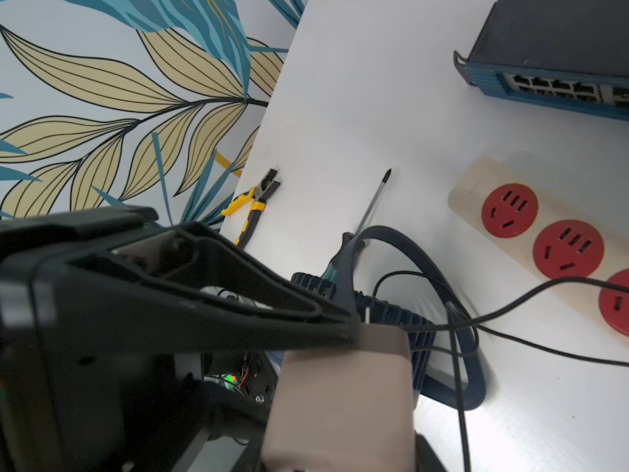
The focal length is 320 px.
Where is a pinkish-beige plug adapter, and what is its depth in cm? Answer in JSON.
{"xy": [342, 406], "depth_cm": 8.5}
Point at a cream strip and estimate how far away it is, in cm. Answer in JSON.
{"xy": [474, 185], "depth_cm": 24.9}
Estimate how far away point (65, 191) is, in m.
0.533
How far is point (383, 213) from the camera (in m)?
0.347
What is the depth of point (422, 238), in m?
0.309
